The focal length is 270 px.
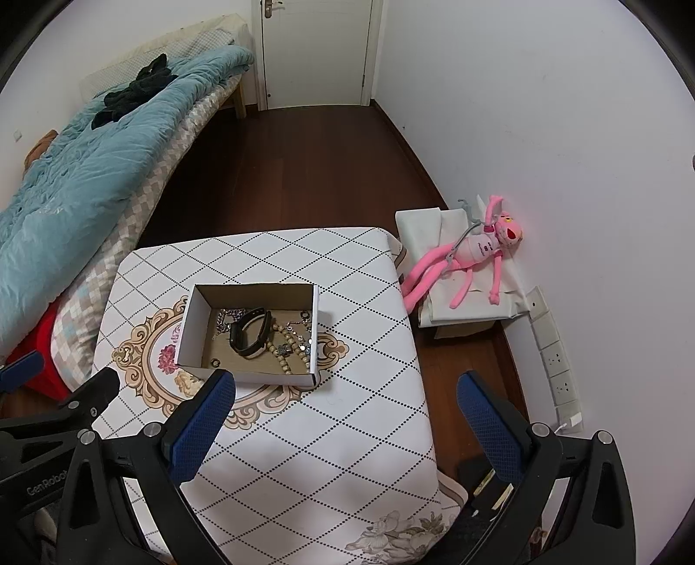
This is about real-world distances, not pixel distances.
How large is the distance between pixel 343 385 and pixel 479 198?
777 mm

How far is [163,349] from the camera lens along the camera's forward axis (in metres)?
0.347

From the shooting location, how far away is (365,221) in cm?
113.4

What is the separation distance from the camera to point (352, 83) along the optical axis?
1639 mm

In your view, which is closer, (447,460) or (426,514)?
(426,514)

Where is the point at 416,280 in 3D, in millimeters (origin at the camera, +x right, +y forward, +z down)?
(201, 738, -41)

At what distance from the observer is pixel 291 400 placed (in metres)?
0.333

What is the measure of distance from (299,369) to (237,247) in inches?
9.95

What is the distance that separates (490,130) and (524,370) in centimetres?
79.4

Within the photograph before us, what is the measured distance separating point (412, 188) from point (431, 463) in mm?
1277

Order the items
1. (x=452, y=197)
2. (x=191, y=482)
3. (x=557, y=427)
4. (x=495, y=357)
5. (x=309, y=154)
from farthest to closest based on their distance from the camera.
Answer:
(x=309, y=154), (x=452, y=197), (x=495, y=357), (x=557, y=427), (x=191, y=482)

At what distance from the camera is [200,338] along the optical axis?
34.6 centimetres

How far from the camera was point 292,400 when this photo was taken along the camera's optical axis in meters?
0.333

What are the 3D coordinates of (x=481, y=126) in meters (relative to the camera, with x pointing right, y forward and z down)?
(0.480, 0.720, -0.599)

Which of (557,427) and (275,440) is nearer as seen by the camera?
(275,440)

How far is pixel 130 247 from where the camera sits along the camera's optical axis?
19.24 inches

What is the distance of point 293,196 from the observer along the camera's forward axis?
3.879 ft
